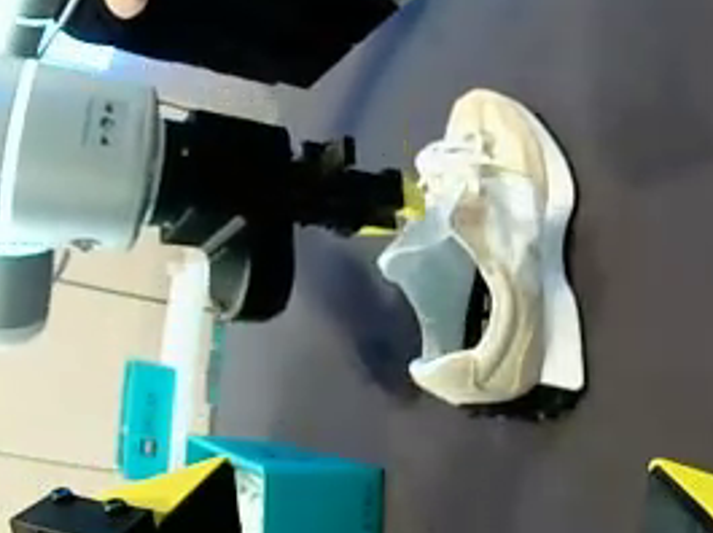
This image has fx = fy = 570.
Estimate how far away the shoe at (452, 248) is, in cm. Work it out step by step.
Actual span ≈ 13.6 cm
Edges: (385, 251), (563, 244)
Apparent span = √((563 - 385)² + (251 - 244)²) = 178 px
Depth = focal length × actual span / apparent span = 570 × 13.6 / 178 = 43.6 cm
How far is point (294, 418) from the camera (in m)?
0.80
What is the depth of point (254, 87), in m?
2.39
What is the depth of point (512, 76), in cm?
55.5
